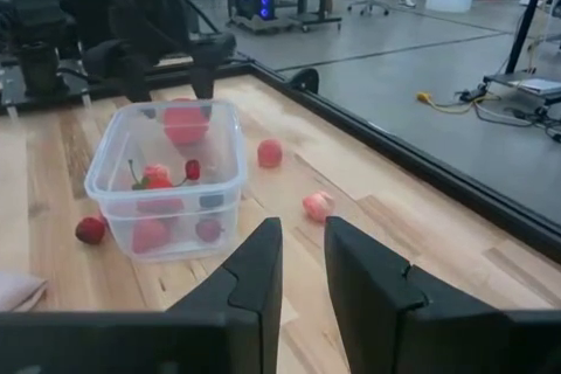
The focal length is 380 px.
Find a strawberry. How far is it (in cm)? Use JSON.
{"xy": [152, 237], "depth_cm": 30.4}
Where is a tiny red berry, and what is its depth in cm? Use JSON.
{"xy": [191, 165], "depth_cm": 42.7}
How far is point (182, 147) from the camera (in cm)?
43.5
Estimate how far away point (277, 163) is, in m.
0.467
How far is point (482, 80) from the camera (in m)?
3.299
